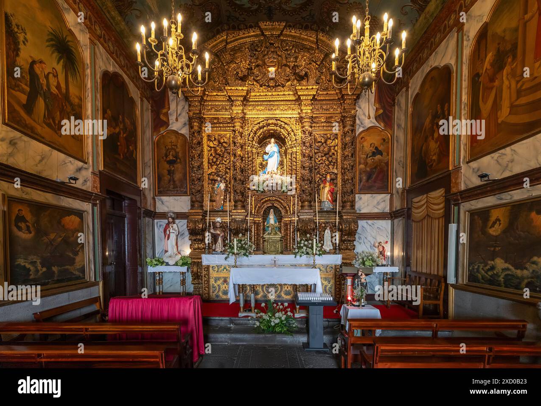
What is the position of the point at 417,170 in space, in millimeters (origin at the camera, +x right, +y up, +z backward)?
(4194, 913, -7586)

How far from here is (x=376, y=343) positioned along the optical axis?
3.26 m

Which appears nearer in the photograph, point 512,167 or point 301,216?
point 512,167

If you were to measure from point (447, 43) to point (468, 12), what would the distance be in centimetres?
72

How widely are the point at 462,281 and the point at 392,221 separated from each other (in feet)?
11.8

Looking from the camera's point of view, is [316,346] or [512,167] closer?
[512,167]

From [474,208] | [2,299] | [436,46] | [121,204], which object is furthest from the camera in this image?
[121,204]

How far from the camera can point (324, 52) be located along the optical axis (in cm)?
900

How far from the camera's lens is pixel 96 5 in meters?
6.08

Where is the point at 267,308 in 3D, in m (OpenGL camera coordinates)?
(-0.06, -2.72, -6.87)

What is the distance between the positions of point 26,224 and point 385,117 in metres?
9.71

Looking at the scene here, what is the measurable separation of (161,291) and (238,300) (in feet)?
8.93

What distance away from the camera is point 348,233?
28.0 feet

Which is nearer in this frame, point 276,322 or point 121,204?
point 276,322

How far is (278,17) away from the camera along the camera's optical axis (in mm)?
8716

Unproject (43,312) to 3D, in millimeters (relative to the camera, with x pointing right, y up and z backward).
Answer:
(-3598, -1732, -4269)

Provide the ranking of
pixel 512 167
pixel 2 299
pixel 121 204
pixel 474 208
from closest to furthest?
1. pixel 2 299
2. pixel 512 167
3. pixel 474 208
4. pixel 121 204

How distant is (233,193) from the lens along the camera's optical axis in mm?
9056

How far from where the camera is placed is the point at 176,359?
373cm

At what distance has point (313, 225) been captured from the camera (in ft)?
28.6

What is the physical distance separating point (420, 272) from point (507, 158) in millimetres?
3796

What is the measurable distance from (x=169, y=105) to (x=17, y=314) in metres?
7.41

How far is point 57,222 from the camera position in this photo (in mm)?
4873
